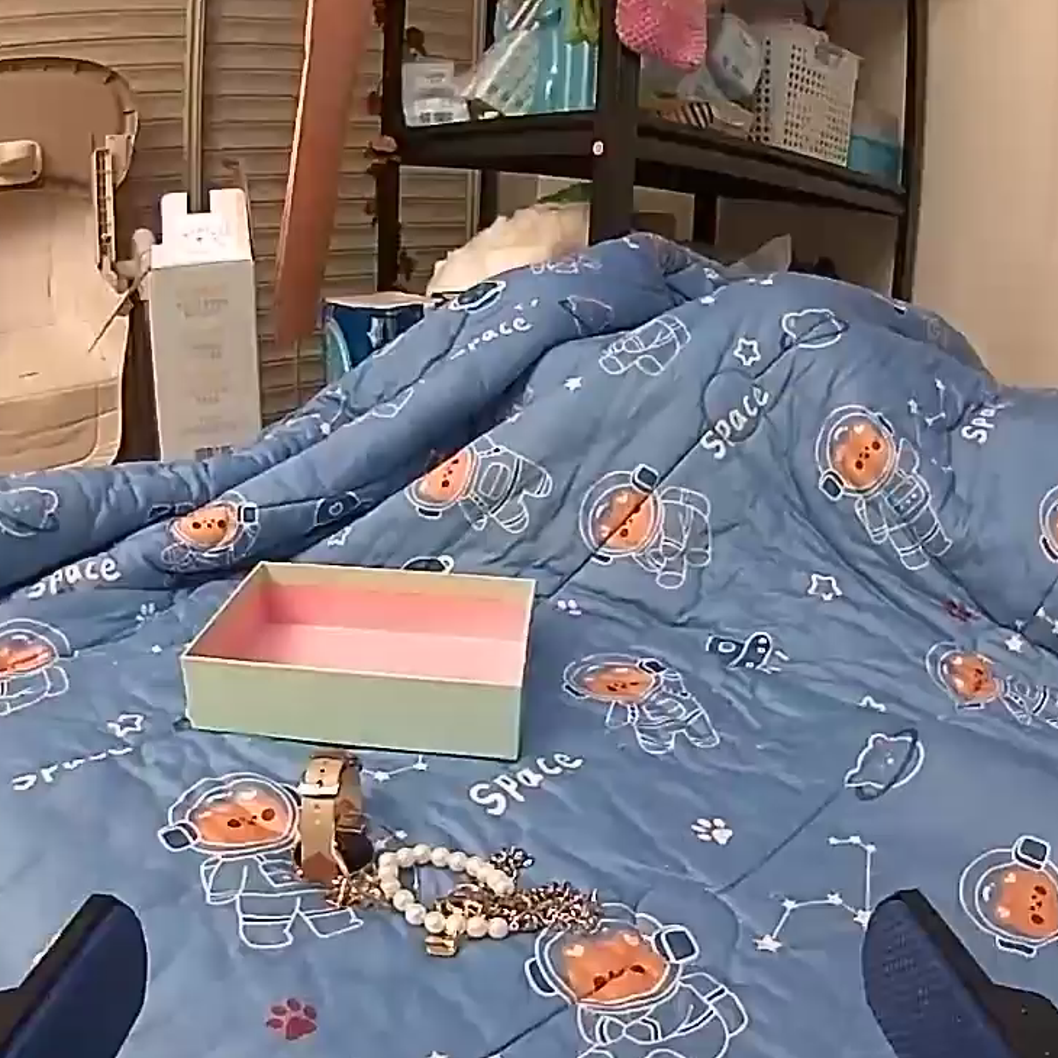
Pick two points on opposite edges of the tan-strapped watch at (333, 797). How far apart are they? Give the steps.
Real size ~ 6.5 cm
Edges: (333, 748), (333, 884)
Size in pixels = 884 - 748 = 136 px
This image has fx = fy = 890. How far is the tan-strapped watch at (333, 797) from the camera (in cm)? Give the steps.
Depth = focal length * real size / size in pixels = 890 * 6.5 / 136 = 42.5 cm
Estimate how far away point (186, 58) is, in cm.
145.9
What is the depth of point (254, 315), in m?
0.881
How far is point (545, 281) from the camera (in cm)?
80.5
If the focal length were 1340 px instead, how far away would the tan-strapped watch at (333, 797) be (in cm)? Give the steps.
Depth = focal length * real size / size in pixels = 1340 * 6.5 / 136 = 64.0 cm
